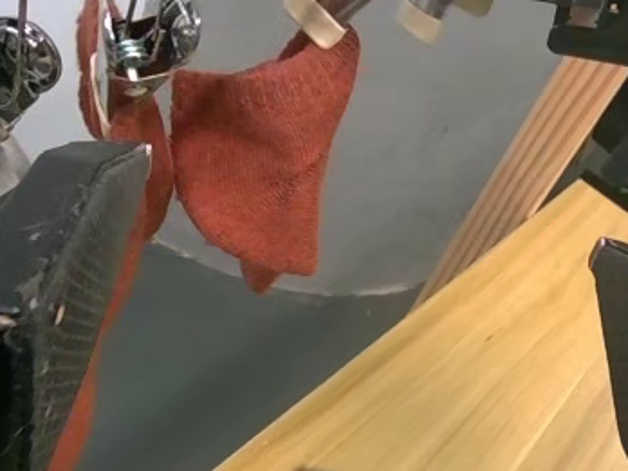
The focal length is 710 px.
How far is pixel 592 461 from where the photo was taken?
0.414m

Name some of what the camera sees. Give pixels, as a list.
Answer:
- clip (156, 40)

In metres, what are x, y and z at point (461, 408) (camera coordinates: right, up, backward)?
(0.088, -0.103, -0.433)

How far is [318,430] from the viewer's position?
41.2 cm

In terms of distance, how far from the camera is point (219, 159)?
23.3cm

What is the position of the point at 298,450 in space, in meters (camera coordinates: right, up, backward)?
(-0.008, -0.117, -0.399)

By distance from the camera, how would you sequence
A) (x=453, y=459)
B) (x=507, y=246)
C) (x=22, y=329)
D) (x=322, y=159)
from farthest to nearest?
(x=507, y=246), (x=453, y=459), (x=322, y=159), (x=22, y=329)

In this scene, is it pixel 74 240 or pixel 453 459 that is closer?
pixel 74 240

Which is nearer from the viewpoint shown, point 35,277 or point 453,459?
point 35,277

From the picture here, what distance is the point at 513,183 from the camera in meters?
0.603

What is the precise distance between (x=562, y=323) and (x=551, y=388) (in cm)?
6.7

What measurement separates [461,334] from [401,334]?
40 millimetres

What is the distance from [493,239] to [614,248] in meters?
0.557

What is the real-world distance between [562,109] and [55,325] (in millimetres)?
535

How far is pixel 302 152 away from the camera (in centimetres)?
23.2

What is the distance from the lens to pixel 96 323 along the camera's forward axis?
0.285 ft

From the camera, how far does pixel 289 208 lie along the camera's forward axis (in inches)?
9.46

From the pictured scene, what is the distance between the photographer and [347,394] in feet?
1.446
